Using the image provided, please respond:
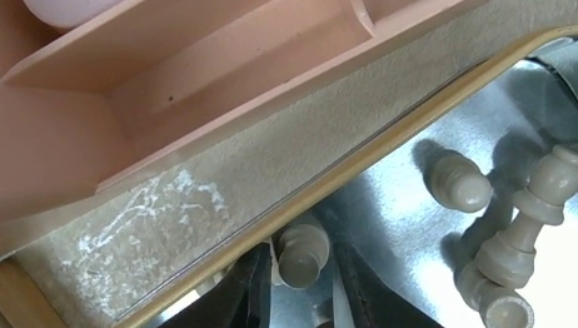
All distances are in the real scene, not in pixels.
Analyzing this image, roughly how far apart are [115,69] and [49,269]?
83mm

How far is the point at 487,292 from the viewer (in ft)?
0.514

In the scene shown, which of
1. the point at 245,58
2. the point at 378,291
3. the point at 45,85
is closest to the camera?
the point at 378,291

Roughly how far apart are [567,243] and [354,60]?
0.092 m

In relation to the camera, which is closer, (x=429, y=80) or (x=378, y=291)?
(x=378, y=291)

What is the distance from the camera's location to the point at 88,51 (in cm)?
13.0

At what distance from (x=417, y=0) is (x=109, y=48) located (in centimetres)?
7.6

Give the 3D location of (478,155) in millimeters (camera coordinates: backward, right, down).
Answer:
(-169, 60, -2)

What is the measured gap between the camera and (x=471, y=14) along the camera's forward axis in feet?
0.553

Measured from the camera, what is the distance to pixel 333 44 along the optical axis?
0.163m

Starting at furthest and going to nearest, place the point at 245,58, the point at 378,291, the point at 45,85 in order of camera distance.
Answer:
1. the point at 245,58
2. the point at 45,85
3. the point at 378,291

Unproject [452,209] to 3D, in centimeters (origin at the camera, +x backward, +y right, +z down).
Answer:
(-16.1, 4.9, 1.4)

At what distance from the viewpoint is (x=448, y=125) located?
0.558ft

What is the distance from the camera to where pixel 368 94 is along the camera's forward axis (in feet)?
0.571

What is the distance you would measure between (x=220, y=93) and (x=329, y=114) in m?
0.035

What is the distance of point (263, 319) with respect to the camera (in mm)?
119

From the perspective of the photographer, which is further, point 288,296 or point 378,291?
point 288,296

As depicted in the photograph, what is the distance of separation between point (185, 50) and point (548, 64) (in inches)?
4.34

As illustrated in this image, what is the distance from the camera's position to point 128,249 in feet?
0.615

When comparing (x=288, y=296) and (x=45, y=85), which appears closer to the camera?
(x=45, y=85)

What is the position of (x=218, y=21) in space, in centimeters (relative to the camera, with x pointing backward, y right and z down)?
(-15.9, -2.0, -4.0)

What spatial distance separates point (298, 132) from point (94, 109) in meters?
0.062

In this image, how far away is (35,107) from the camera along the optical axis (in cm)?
13.1
